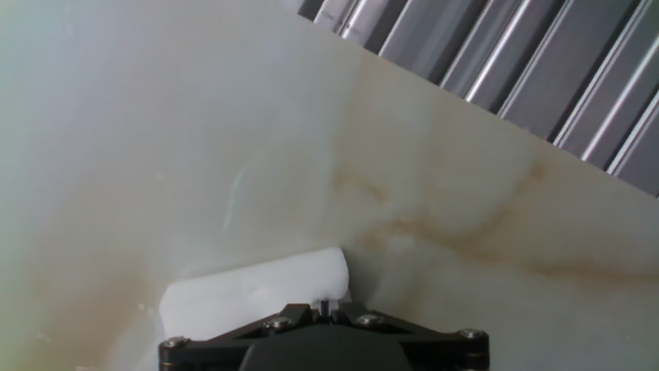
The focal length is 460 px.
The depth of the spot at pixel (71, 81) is 10 in.
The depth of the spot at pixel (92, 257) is 10 in.
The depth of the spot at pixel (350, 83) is 10 in.
